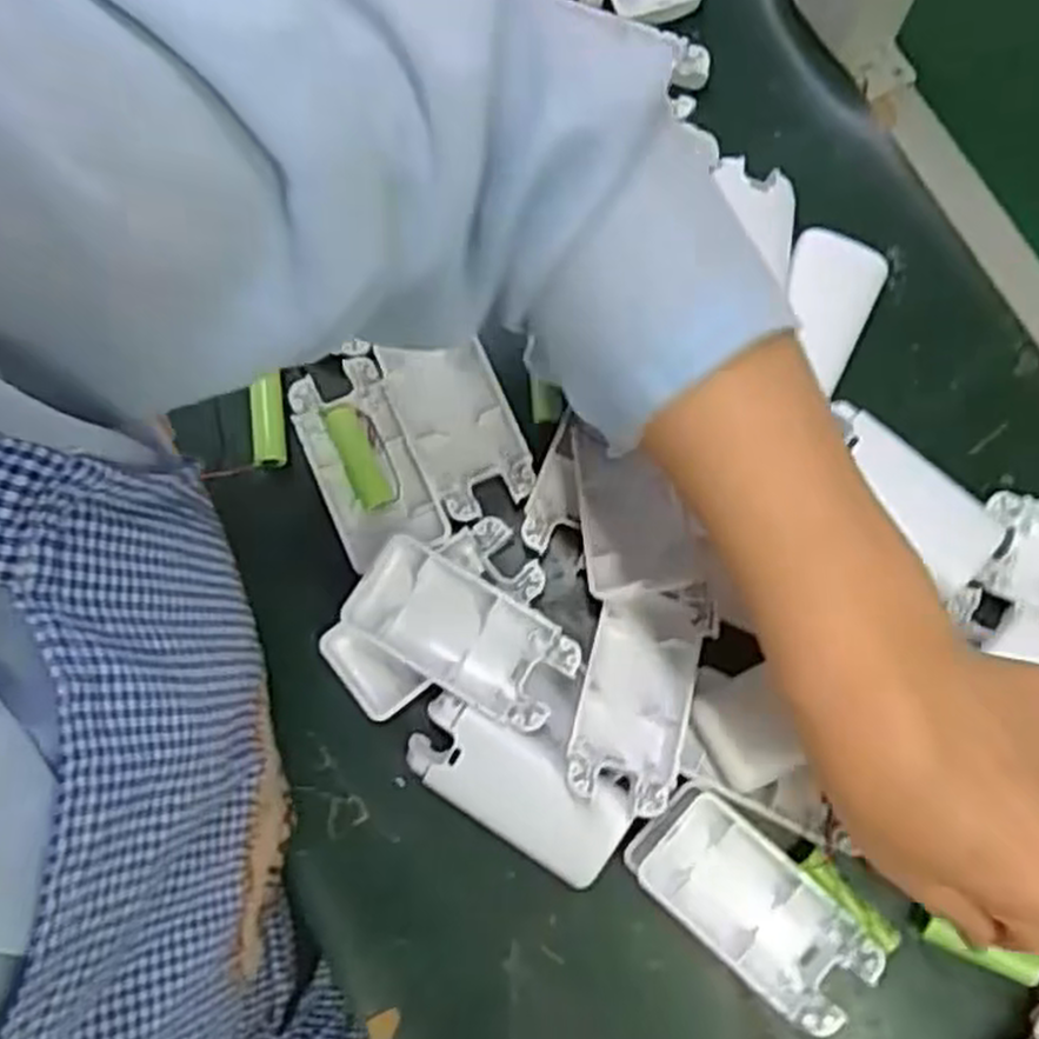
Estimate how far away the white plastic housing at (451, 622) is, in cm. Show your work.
Endpoints: (346, 599), (549, 720)
Real span ≈ 9.9 cm
Apparent span = √((549 − 346)² + (720 − 599)²) = 236 px
Focal length ≈ 920 px
Depth = focal length × real span ÷ apparent span = 920 × 9.9 ÷ 236 = 38.6 cm
